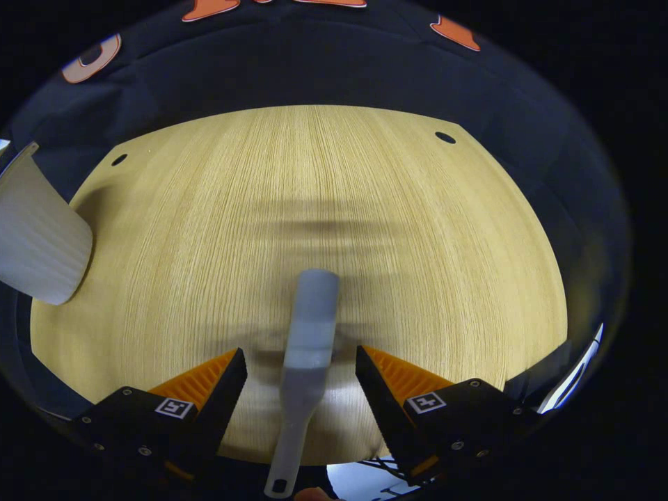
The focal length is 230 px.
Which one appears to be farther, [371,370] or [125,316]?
[125,316]

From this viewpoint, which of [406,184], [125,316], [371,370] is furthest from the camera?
[406,184]

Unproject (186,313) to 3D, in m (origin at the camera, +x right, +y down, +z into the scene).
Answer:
(-0.146, 0.073, 0.179)

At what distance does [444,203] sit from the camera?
11.86 inches

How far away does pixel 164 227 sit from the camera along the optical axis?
22.6 cm

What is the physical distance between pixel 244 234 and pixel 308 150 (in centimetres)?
20.3

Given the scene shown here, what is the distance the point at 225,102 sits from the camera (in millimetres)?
404

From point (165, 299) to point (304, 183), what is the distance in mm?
239

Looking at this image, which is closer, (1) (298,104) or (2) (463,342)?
(2) (463,342)

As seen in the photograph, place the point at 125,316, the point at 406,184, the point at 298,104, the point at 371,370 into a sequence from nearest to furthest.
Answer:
the point at 371,370
the point at 125,316
the point at 406,184
the point at 298,104

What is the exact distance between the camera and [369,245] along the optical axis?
0.808 feet

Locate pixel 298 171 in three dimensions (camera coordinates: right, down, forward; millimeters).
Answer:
(-48, -130, 301)

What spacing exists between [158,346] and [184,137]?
1.580ft

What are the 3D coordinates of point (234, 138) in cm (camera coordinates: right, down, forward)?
(-17.9, -25.1, 34.7)

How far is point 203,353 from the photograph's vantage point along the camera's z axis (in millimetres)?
161

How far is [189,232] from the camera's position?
22.8cm

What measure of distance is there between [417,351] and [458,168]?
15.07 inches

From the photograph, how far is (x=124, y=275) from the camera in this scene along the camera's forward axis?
184 mm

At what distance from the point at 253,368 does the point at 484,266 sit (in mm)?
306

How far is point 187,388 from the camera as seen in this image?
0.073 meters

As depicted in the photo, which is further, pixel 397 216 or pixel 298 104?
pixel 298 104

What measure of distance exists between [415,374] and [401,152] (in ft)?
1.283

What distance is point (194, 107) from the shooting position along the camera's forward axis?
1.261 feet
